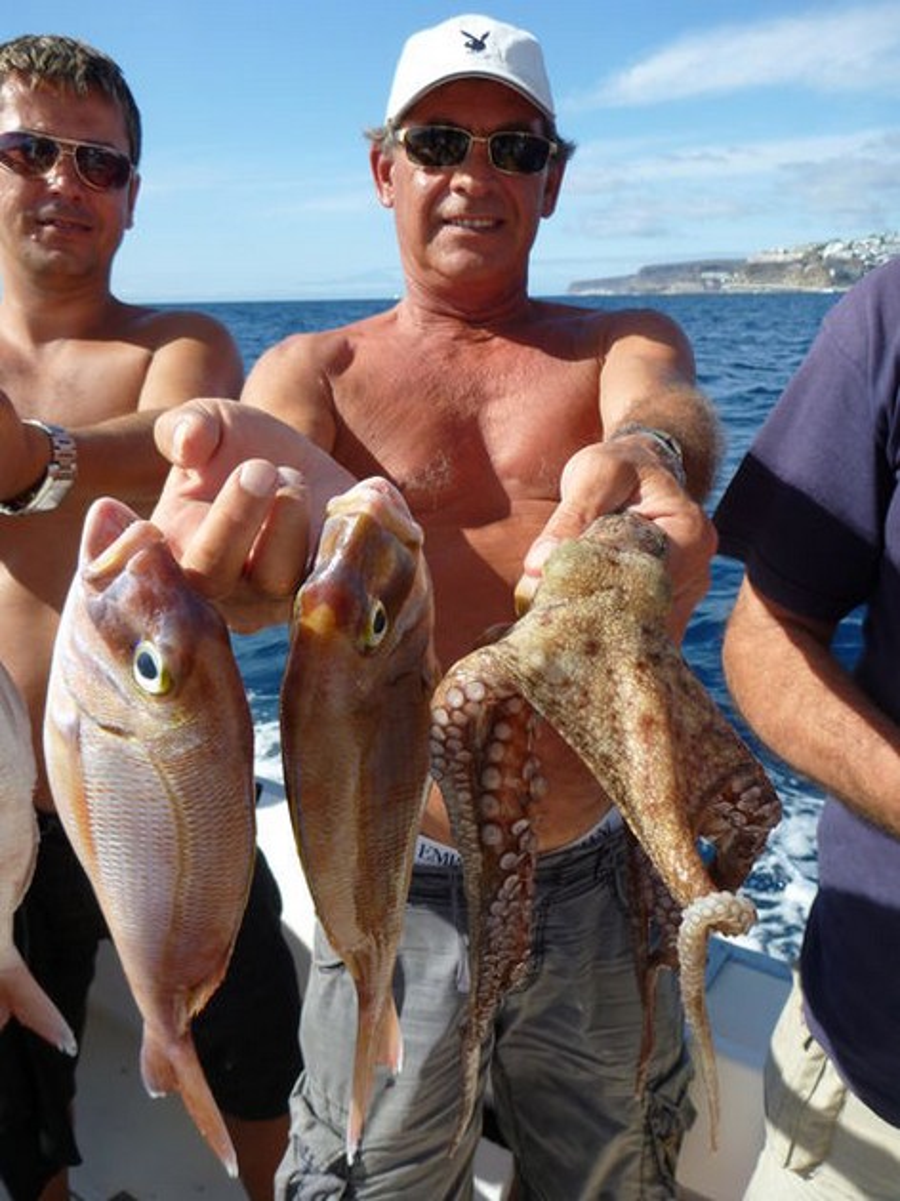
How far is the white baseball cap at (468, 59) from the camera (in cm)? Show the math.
Opposite edges: (388, 93), (551, 88)
Physical span: about 15.2 cm
Span in the image = sqrt((551 - 388)^2 + (93 - 88)^2) = 163 px
Focal length: about 970 px
Depth = focal length * physical span / span in the image = 970 * 15.2 / 163 = 90.5 cm
